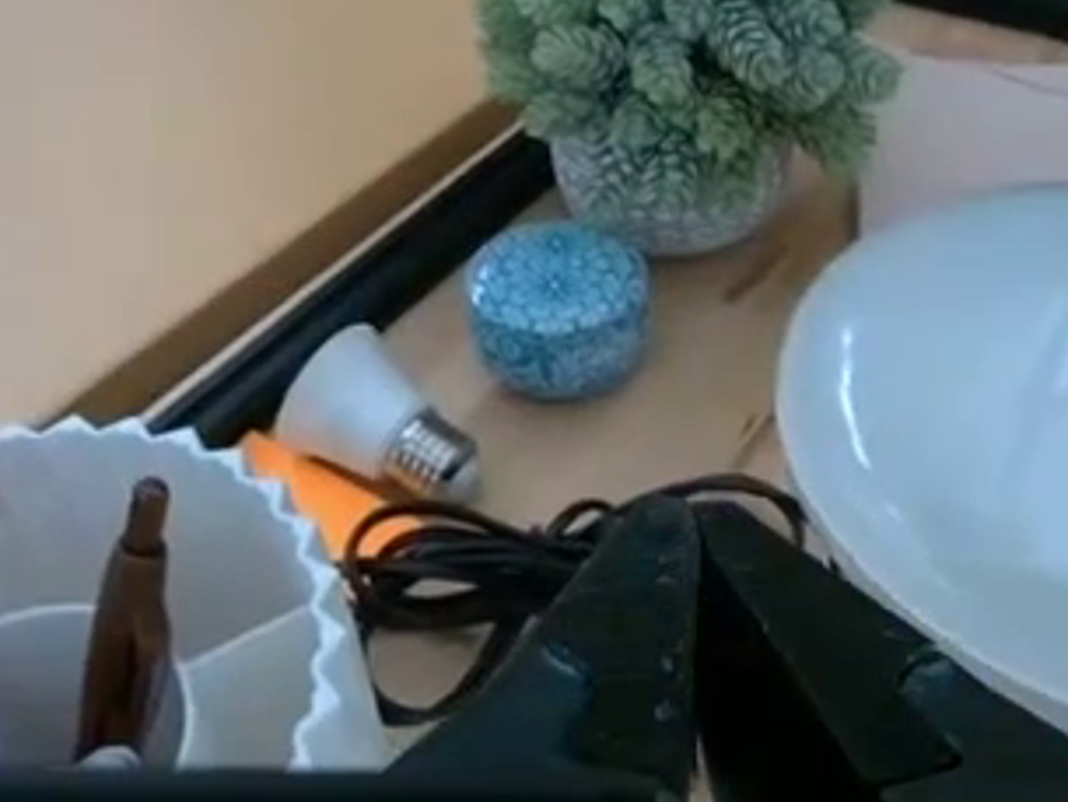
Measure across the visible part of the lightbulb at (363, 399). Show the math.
Real span ≈ 5.5 cm
Edges: (299, 376), (470, 439)
Span in pixels = √((470 − 299)² + (439 − 376)²) = 182 px
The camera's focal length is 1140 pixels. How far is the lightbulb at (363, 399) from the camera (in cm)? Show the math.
Depth = focal length × real span ÷ span in pixels = 1140 × 5.5 ÷ 182 = 34.5 cm
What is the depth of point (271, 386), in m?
0.378
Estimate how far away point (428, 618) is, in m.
0.306
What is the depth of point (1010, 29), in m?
0.564
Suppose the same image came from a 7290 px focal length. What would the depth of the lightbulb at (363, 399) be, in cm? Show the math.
Depth = focal length × real span ÷ span in pixels = 7290 × 5.5 ÷ 182 = 220.3 cm
